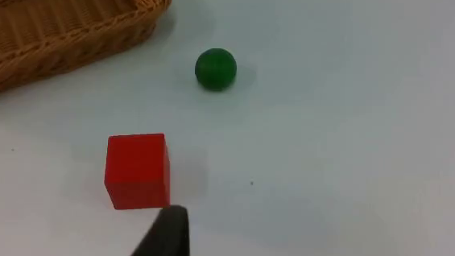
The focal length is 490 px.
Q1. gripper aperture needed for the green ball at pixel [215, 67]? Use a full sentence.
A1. The green ball at pixel [215, 67] has a width of 0.04 m.

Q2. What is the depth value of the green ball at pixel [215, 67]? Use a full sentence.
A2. Looking through the camera, the green ball at pixel [215, 67] is about 0.49 m away.

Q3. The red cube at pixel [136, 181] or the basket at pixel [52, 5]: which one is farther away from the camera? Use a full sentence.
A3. When the red cube at pixel [136, 181] and the basket at pixel [52, 5] are compared by camera distance, the farther is the basket.

